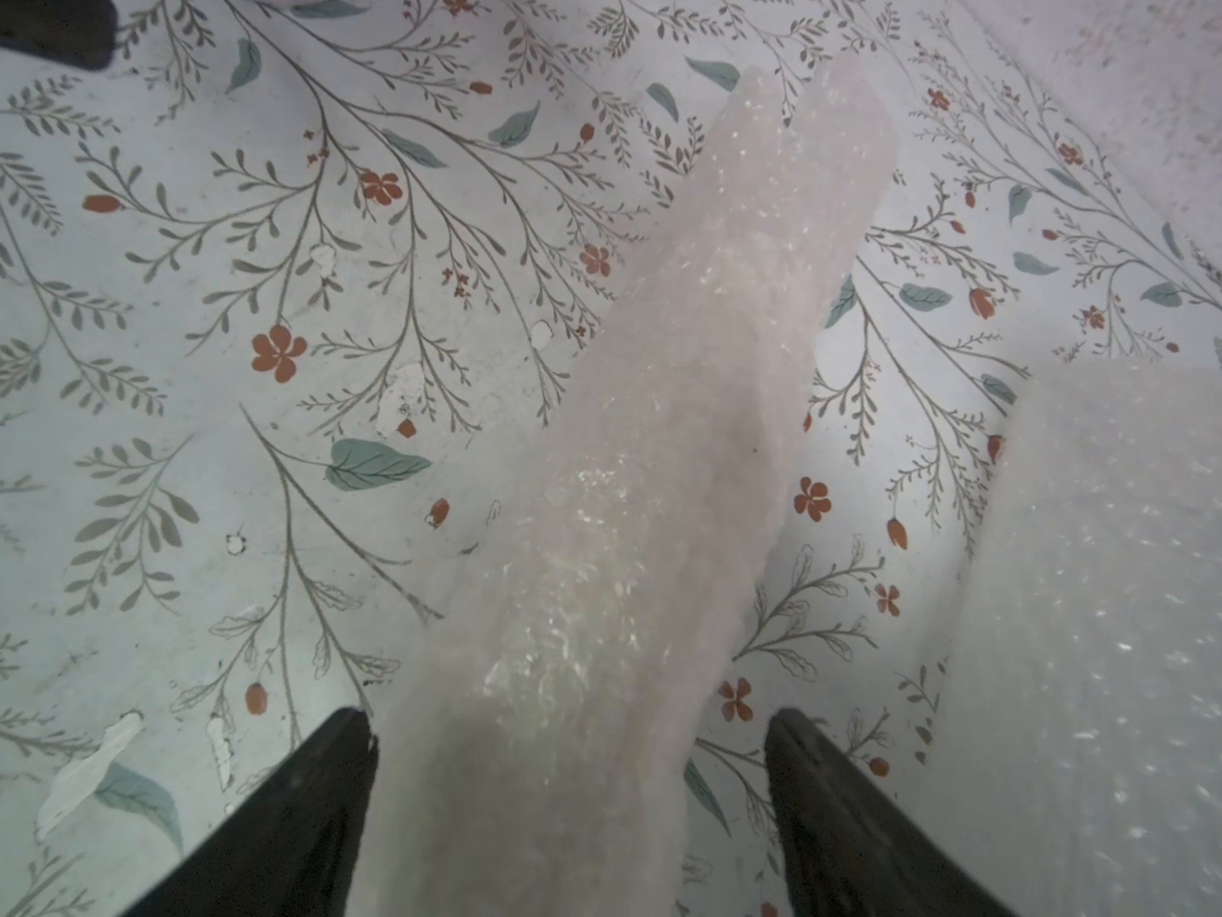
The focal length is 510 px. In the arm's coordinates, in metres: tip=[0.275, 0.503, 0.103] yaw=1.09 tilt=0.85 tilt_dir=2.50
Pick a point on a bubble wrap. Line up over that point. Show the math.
Bubble wrap: pixel (1116, 791)
Where the gripper would land: (527, 708)
Offset right in the picture ~ 0.144 m
Offset up in the picture ~ -0.014 m
Picture right, in the arm's axes = (cos(yaw), sin(yaw)) = (cos(1.09), sin(1.09)) = (0.462, 0.887)
Picture up, in the arm's axes = (-sin(yaw), cos(yaw)) = (-0.887, 0.462)
Move = offset right * picture right + offset up * picture up = 0.144 * (0.462, 0.887) + (-0.014) * (-0.887, 0.462) = (0.079, 0.121) m
Goal = tip + move = (0.275, 0.503) + (0.079, 0.121) = (0.354, 0.624) m
Length of the move = sqrt(0.079**2 + 0.121**2) = 0.145 m
Lined up to begin with (within 0.02 m)? 0.145 >= 0.02, so no
